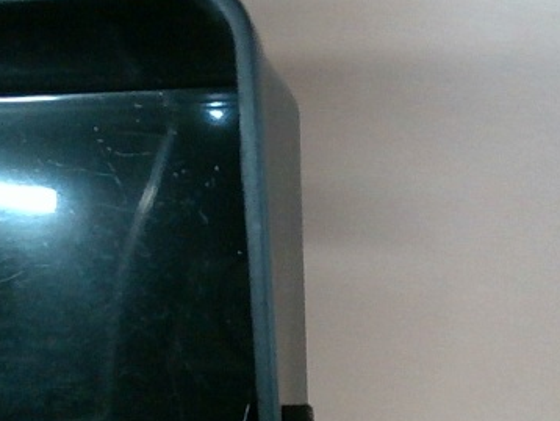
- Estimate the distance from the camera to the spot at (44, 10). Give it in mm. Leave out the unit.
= 123
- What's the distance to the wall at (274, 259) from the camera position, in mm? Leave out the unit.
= 127
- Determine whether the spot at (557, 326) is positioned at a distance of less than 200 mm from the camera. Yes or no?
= no
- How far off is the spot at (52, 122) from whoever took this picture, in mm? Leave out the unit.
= 222
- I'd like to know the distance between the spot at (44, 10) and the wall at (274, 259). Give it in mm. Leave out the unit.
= 67
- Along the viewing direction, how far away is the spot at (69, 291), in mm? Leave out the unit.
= 230
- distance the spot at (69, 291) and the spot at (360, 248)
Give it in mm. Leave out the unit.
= 163
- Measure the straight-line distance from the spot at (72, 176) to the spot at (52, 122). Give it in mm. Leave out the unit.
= 20
